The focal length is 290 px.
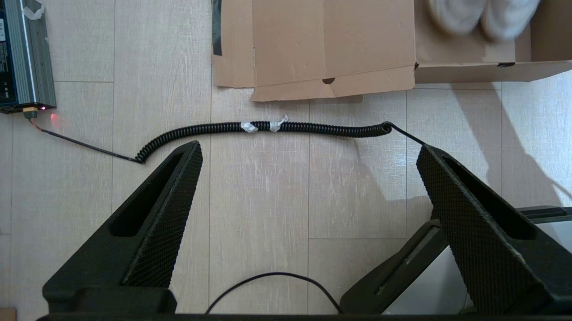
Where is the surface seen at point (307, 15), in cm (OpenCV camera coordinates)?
(4.2, -29.3, 56.7)

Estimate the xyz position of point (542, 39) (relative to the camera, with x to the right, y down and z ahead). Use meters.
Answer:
(0.529, -0.258, 0.590)

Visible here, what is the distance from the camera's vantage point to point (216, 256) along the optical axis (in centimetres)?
61.1

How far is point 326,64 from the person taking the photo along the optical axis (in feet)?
1.820

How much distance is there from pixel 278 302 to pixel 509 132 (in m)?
0.611

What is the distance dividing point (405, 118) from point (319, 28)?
10.13 inches

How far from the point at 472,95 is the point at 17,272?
1.047 meters

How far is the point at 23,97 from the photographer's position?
0.561 metres

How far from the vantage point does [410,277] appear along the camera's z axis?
1.260 ft

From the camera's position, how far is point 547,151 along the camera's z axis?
612 millimetres

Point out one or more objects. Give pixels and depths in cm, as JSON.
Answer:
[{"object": "shoebox", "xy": [330, 40], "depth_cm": 55.0}]

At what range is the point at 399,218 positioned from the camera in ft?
2.001

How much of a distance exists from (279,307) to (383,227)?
277 mm

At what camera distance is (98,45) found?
0.614 metres

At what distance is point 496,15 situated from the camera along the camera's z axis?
0.556m
